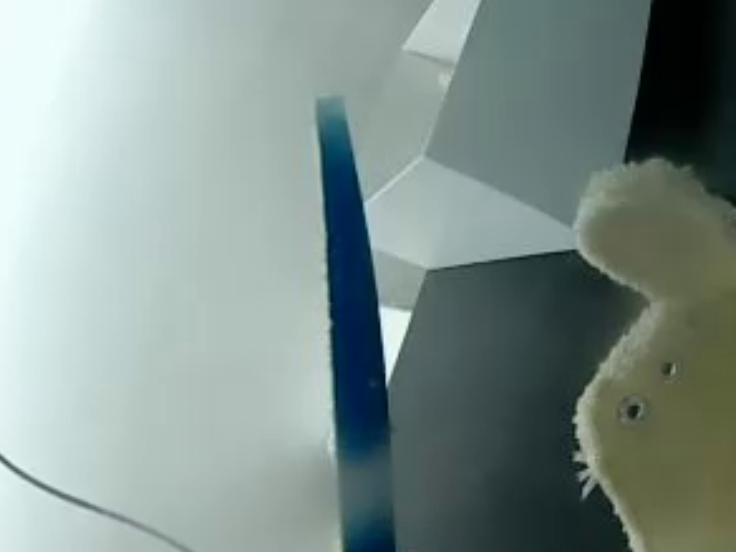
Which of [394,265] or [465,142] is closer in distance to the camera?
[465,142]

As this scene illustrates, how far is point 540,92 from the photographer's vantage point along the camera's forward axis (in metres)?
0.339

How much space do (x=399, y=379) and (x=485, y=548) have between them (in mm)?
339

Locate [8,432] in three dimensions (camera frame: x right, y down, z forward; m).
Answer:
(-1.151, 0.435, 1.357)

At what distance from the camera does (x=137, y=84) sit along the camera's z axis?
57.54 inches

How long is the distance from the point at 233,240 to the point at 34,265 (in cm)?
63.6

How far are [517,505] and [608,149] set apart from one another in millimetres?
261

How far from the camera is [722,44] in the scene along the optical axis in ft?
0.894

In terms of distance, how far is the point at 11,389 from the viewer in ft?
4.487

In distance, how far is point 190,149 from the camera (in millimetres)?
1491

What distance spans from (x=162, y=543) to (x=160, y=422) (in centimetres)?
38.8

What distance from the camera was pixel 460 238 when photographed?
1.583 feet

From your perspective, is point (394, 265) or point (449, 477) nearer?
point (449, 477)

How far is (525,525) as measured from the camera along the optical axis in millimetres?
307

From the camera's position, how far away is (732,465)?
0.140 m

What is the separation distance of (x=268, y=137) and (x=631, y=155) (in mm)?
1317

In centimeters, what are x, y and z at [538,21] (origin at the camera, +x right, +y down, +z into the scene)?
(11.8, -18.9, 34.0)

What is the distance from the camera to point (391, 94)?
69.7 cm

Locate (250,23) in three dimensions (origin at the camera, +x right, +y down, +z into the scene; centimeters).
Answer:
(-36.2, -80.7, 151.5)

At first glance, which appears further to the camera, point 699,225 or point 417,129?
point 417,129

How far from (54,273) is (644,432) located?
1634 mm

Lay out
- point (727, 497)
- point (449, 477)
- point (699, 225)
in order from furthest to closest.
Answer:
point (449, 477), point (727, 497), point (699, 225)

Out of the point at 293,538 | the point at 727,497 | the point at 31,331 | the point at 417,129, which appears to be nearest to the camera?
the point at 727,497
